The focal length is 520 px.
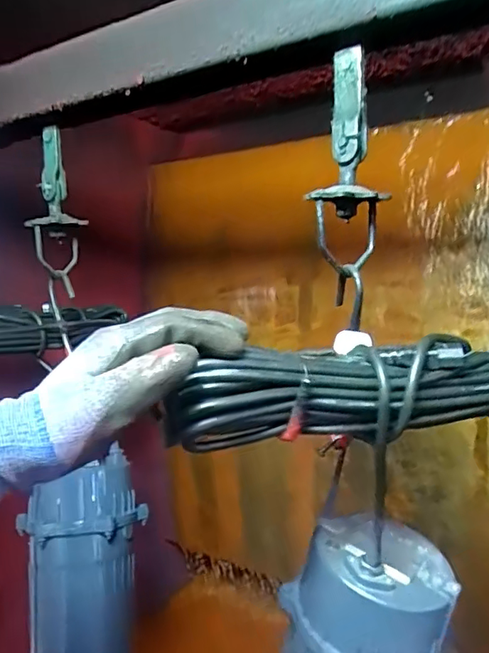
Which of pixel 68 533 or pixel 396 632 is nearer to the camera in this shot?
pixel 396 632

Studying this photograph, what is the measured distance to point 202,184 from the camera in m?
1.35

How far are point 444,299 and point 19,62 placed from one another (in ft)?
3.00

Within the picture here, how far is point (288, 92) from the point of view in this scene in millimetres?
1299

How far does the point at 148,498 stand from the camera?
5.152ft

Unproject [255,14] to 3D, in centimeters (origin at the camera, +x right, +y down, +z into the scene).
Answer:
(1.0, -29.2, 48.2)

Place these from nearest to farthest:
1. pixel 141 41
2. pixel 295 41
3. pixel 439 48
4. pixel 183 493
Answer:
pixel 295 41 → pixel 141 41 → pixel 439 48 → pixel 183 493

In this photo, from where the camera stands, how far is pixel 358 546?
1.636 ft

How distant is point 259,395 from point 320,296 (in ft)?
3.04

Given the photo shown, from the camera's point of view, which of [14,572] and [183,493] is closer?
[14,572]

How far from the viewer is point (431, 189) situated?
1139 millimetres

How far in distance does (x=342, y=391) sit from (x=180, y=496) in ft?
4.30

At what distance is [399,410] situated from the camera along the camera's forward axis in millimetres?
383

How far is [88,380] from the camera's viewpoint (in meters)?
0.31

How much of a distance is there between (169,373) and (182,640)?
1.78 metres

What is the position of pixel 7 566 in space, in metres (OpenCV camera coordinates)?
(-0.573, 0.580, 1.246)

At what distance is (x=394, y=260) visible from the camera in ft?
3.97

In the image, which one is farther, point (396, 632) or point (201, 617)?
point (201, 617)

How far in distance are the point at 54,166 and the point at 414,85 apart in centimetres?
100.2

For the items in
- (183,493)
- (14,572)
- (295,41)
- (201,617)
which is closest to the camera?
(295,41)

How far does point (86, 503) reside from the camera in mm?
674

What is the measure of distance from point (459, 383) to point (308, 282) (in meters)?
0.87

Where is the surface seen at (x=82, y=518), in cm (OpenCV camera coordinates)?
(-20.7, 24.7, 66.1)
